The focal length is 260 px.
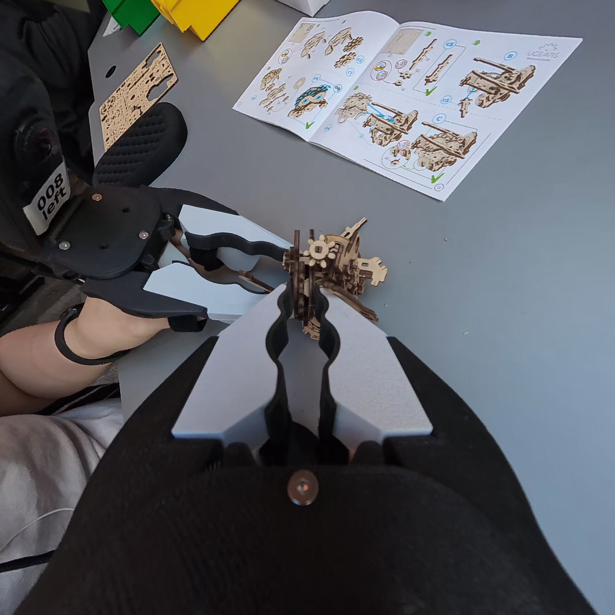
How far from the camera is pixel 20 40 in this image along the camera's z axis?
66.3cm

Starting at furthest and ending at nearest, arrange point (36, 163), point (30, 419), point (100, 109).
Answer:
point (100, 109) > point (30, 419) > point (36, 163)

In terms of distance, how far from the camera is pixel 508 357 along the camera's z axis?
14.9 centimetres

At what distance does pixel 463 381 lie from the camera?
0.155m

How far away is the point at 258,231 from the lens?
7.58 inches

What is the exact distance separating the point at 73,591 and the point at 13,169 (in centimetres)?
15.1

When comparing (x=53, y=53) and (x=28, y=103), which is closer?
(x=28, y=103)

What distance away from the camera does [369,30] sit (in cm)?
25.7

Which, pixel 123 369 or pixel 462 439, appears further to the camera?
pixel 123 369

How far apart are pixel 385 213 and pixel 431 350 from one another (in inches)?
4.39

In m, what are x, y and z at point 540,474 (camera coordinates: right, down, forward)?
(0.119, 0.085, 0.131)

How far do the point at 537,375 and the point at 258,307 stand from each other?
0.512 feet

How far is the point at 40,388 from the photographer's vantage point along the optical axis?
0.970ft

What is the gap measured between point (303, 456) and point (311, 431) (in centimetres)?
2.0

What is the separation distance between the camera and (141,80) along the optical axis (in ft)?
1.560

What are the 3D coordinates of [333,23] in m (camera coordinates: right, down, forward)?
(0.030, -0.318, 0.289)

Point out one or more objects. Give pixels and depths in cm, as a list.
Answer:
- open booklet [409, 103]: 22.3 cm

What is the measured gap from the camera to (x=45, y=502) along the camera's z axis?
215 millimetres
